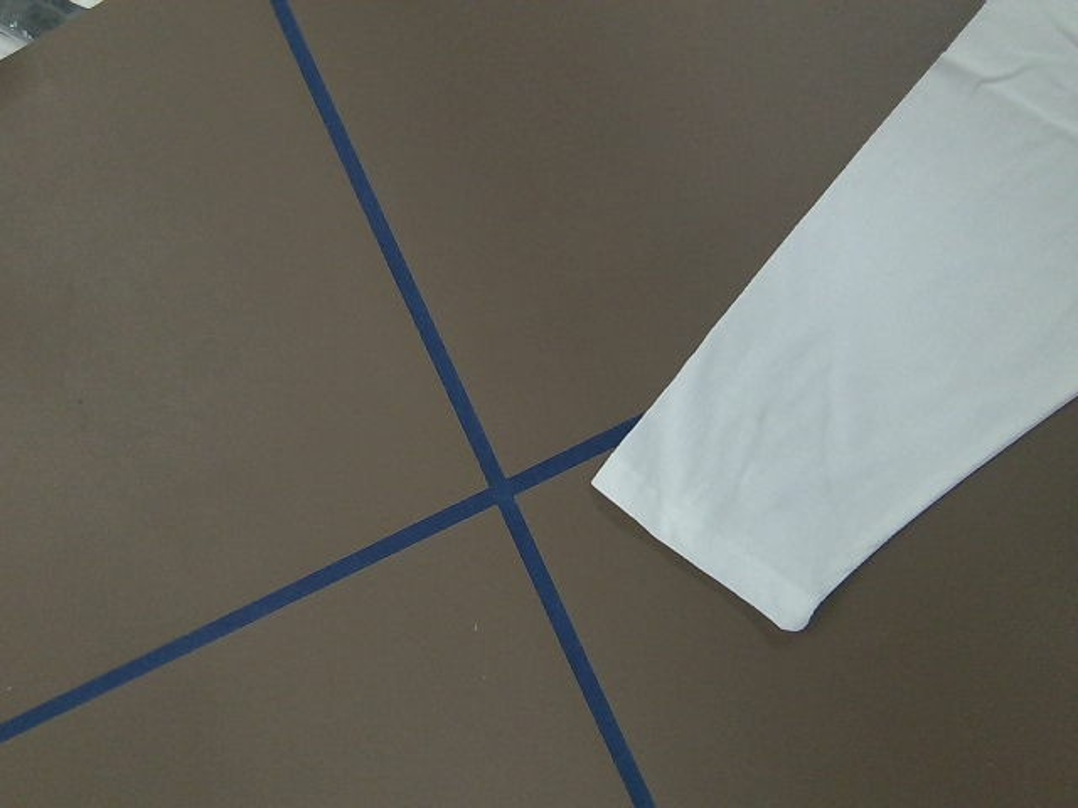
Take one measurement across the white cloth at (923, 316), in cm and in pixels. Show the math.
Actual span ≈ 15.5 cm
Edges: (806, 218), (1043, 416)
Span in pixels = √((1043 - 806)² + (416 - 218)²) = 309 px
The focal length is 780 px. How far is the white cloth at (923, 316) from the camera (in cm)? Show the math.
Depth = focal length × actual span / span in pixels = 780 × 15.5 / 309 = 39.1 cm
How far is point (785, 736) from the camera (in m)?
0.389
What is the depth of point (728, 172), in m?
0.431
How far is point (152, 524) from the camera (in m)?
0.449
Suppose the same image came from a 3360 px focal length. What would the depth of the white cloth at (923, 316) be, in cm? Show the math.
Depth = focal length × actual span / span in pixels = 3360 × 15.5 / 309 = 168.5 cm
